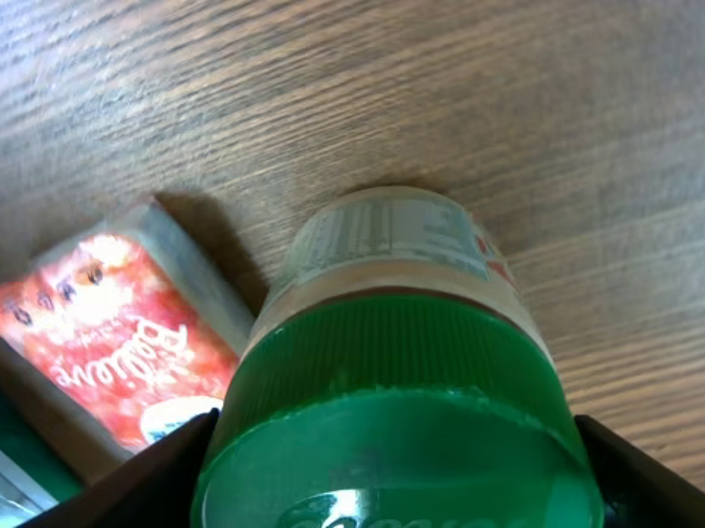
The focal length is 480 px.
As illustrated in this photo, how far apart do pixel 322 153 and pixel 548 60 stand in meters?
0.06

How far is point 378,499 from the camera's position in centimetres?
6.9

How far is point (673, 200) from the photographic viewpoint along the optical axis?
0.427ft

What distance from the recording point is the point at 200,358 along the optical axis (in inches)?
5.28

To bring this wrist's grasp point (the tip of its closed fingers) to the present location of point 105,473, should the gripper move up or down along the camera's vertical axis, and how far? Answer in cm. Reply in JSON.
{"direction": "down", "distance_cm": 5.0}

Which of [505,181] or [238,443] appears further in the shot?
[505,181]

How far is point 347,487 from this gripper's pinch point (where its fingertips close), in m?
0.03

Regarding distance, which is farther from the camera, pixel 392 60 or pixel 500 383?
pixel 392 60

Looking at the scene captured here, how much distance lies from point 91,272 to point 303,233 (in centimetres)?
5.3

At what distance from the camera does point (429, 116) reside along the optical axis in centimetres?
12.5

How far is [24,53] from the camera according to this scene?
0.13 meters

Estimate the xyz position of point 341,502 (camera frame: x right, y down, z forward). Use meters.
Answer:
(-0.001, 0.035, 0.069)

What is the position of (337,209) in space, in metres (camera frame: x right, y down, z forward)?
(-0.004, -0.015, 0.128)

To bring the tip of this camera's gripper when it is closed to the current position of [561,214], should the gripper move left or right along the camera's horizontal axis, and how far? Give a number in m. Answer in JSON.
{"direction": "right", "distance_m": 0.053}

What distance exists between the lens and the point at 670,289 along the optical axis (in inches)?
5.65

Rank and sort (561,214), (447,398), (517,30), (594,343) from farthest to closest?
1. (594,343)
2. (561,214)
3. (517,30)
4. (447,398)

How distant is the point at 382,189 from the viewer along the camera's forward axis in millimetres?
132

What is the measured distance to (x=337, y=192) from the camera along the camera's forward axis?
137 millimetres

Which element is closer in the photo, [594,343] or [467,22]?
[467,22]

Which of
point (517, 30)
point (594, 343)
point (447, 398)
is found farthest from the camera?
point (594, 343)

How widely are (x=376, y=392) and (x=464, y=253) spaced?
0.05m

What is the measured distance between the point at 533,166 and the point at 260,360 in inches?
3.65

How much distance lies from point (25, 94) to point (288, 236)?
0.253 ft

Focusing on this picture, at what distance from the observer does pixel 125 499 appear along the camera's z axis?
0.214 ft

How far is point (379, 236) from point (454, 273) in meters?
0.02

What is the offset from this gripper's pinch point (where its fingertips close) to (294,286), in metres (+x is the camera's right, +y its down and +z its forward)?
(-0.020, -0.030, 0.003)

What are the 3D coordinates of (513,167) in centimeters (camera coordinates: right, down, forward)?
(4.5, -2.7, 13.0)
